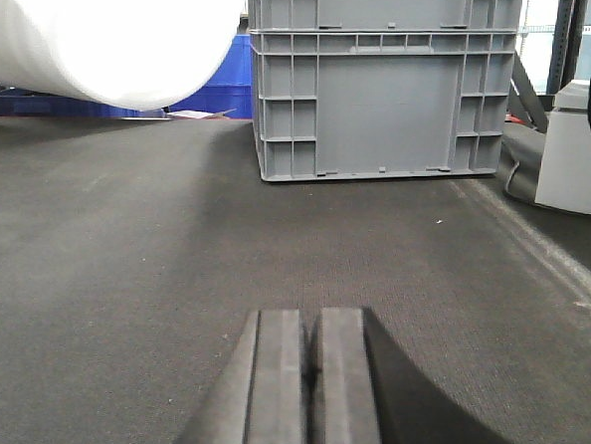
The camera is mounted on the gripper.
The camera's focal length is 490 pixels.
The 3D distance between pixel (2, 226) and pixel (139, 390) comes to 16 in.
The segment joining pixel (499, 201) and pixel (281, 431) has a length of 28 in.
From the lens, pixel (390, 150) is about 31 in away.
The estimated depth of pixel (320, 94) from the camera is 30 in.
